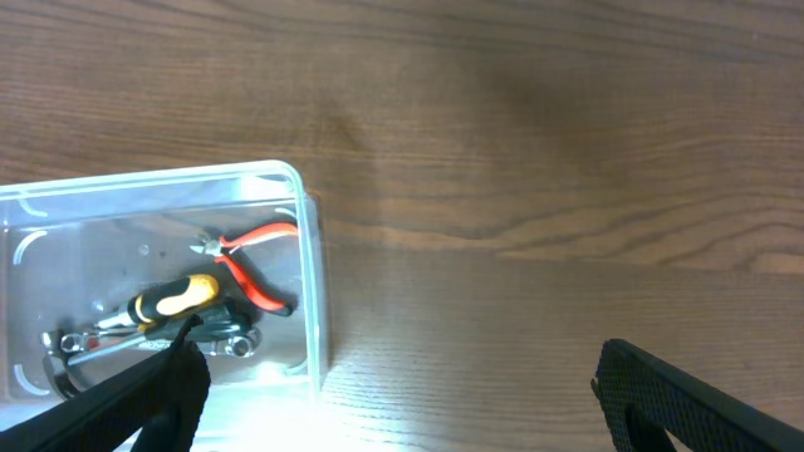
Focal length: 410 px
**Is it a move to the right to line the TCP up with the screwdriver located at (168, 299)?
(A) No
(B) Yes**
A

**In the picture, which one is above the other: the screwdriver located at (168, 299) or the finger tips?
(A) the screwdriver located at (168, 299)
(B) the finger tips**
A

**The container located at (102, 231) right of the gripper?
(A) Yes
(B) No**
B

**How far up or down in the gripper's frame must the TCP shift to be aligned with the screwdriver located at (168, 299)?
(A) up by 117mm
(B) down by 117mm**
B

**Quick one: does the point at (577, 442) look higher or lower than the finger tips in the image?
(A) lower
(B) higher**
A

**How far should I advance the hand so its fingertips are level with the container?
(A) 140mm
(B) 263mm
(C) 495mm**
B

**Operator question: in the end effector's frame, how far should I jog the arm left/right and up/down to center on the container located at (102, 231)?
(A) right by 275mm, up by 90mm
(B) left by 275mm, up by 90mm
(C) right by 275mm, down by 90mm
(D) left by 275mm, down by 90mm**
D

